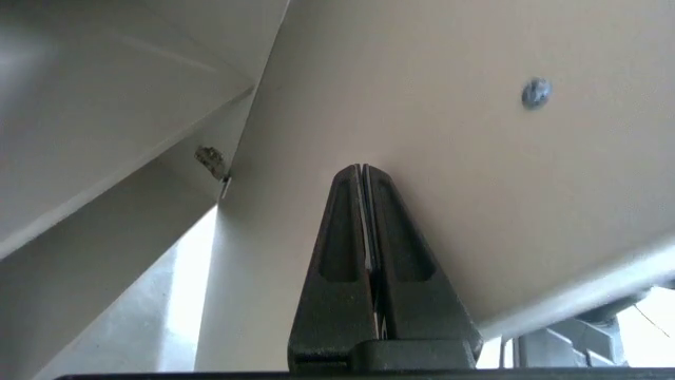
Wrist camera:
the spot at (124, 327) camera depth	58 centimeters
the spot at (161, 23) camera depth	41 centimeters
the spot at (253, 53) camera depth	40 centimeters
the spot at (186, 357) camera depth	60 centimeters
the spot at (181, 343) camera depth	61 centimeters
